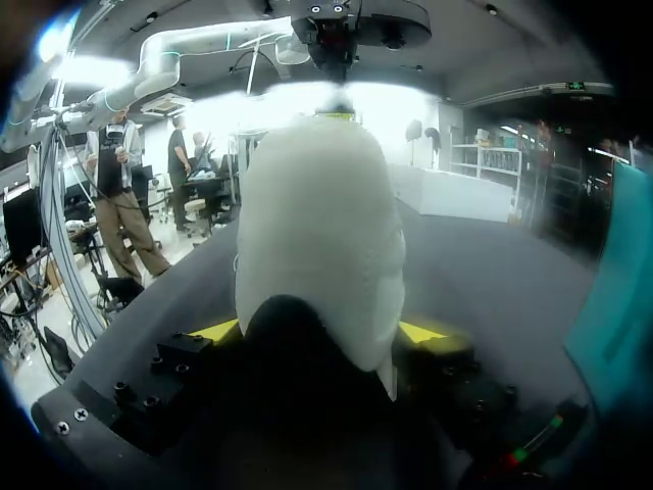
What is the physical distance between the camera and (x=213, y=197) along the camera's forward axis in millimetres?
2302

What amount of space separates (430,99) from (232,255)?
571.5 cm

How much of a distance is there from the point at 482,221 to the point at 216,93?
17.828 ft

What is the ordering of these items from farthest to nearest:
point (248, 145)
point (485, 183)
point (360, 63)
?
point (360, 63)
point (248, 145)
point (485, 183)

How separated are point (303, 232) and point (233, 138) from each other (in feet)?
7.201

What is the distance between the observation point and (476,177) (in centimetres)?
328.9

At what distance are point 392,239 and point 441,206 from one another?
0.445 metres

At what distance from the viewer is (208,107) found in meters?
3.688

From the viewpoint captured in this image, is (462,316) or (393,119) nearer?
(462,316)

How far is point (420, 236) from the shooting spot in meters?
0.311

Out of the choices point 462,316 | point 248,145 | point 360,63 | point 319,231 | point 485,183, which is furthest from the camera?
point 360,63

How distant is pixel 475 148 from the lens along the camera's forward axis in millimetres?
3261

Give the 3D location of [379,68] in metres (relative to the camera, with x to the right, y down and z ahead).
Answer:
(1.342, -4.065, 3.511)

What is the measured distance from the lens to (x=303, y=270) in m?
0.067

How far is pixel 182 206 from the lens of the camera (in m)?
2.680

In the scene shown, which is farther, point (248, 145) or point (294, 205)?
point (248, 145)

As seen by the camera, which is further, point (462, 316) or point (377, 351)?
point (462, 316)

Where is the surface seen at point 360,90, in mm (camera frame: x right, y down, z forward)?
(898, -3479, 3786)

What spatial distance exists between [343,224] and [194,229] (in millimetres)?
3279

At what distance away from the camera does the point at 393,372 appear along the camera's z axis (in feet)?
0.283

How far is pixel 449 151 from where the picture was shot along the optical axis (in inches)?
165.54

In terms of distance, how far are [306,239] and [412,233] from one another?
0.299 meters

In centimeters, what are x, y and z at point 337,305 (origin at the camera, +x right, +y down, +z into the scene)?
(0.6, 1.9, 6.8)
